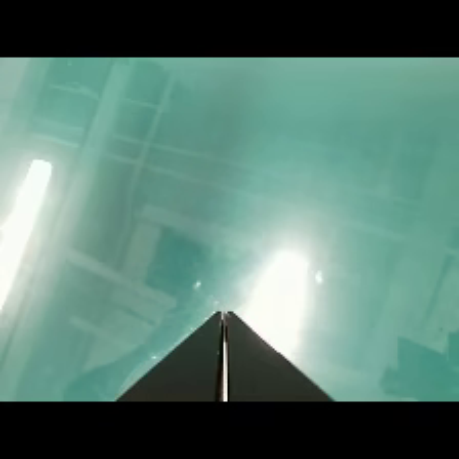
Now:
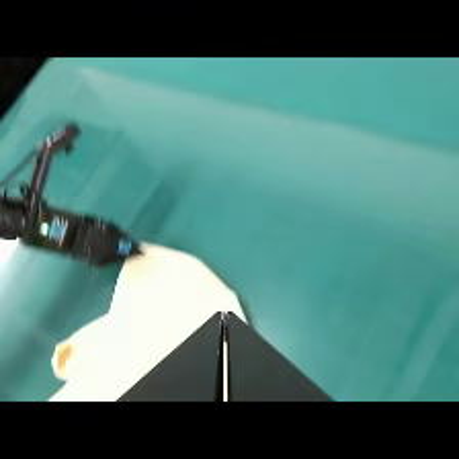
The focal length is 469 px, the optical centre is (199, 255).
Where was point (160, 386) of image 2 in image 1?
on the gripper
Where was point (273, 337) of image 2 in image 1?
[267, 203]
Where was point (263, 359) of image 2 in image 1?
on the gripper
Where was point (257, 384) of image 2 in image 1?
on the gripper
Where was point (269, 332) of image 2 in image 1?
[261, 199]
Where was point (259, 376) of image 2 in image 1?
on the gripper
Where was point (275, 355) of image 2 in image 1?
on the gripper
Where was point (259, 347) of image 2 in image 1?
on the gripper
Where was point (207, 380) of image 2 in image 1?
on the gripper
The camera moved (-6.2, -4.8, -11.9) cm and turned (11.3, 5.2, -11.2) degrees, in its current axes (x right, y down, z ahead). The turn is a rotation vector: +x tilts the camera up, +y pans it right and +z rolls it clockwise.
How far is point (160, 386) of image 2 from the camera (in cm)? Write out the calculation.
In image 1: it moves with the camera, so can't triangulate
Depth ≈ 11.0 cm
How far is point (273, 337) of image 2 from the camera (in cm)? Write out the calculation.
In image 1: (267, 203)
Lens distortion: small
Corrected for the turn = (267, 203) rotated by (-11.3, -5.2, 11.2) degrees = (224, 305)
Disparity in x = 224 - 273 = -49 px
Pixels from centre = 224 - 199 = 25 px
Depth = (focal length * move right - pixels from centre * move ahead) / disparity = (469 * (-6.2) - 25 * (-11.9)) / (-49) = (-2907.8 - (-297.5)) / (-49) = -2610.3 / (-49) = 53.3 cm
